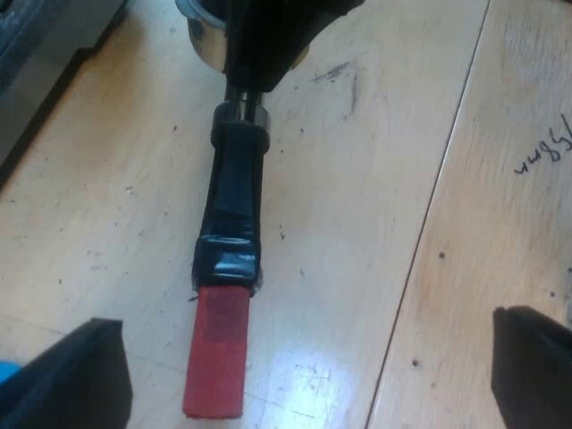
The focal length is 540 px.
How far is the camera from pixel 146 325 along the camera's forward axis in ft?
1.02

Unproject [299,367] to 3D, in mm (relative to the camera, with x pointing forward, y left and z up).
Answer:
(306, -4, -79)

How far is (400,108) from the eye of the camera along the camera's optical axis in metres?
0.38

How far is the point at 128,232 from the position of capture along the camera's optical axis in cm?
33.2

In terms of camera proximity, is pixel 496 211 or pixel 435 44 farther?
pixel 435 44

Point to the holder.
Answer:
(234, 193)

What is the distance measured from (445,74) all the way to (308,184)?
0.14 m

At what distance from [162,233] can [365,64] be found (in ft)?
0.63

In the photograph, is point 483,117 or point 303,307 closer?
point 303,307

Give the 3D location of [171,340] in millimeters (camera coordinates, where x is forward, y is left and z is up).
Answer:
(308, 69, -63)

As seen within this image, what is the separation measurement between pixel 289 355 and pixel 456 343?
0.10 m

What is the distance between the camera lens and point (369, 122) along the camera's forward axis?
1.235ft

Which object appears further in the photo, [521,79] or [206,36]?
[521,79]

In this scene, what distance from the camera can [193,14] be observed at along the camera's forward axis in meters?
0.23

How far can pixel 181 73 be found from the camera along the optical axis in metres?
0.38

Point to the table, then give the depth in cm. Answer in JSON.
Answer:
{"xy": [385, 160], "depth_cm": 36.5}

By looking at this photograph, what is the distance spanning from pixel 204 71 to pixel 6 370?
228 mm

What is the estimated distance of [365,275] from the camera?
0.33 meters

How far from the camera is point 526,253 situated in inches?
13.48
